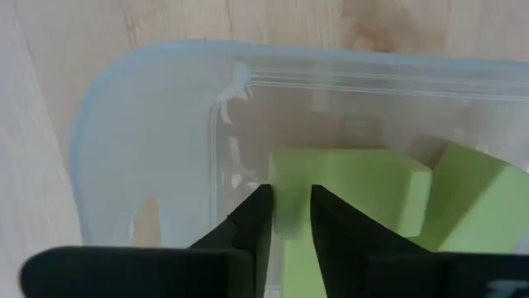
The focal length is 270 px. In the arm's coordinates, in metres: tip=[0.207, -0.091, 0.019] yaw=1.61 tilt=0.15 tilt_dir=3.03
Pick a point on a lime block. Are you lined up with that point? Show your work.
Lime block: at (351, 186)
Going straight down, the gripper lands at: (291, 196)
Error right in the picture ≈ 0.029 m
Error up in the picture ≈ 0.000 m
Picture right, in the arm's axes = (cos(yaw), sin(yaw)) = (cos(1.61), sin(1.61)) = (-0.039, 0.999)
Picture up, in the arm's axes = (-sin(yaw), cos(yaw)) = (-0.999, -0.039)
Move = error right * picture right + error up * picture up = 0.029 * (-0.039, 0.999) + 0.000 * (-0.999, -0.039) = (-0.001, 0.029) m
Goal = tip + move = (0.207, -0.091) + (-0.001, 0.029) = (0.206, -0.062) m
Distance to move = sqrt((-0.001)^2 + 0.029^2) = 0.029 m
Lined up (within 0.02 m)? 0.029 >= 0.02, so no
